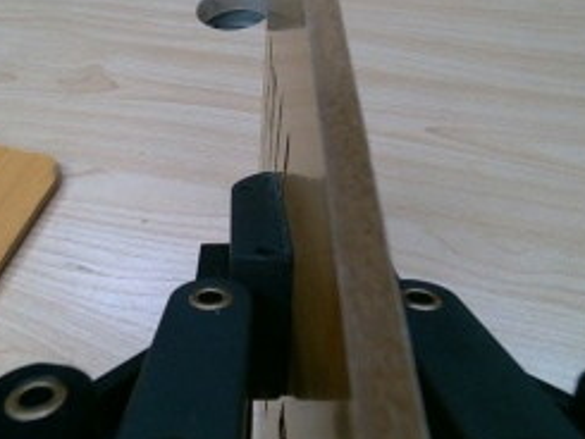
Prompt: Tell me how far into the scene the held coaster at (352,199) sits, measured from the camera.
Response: It's roughly 6.9 cm from the lens.

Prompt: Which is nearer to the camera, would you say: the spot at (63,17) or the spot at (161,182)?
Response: It looks like the spot at (161,182) is nearer.

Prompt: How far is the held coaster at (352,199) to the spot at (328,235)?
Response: ~0.6 cm

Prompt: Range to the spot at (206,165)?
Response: 25.3 cm, roughly.

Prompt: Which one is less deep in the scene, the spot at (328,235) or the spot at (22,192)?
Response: The spot at (328,235) sits closer.

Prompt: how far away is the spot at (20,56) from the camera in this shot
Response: It's roughly 30.8 cm from the lens.

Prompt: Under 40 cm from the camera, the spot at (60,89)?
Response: Yes.

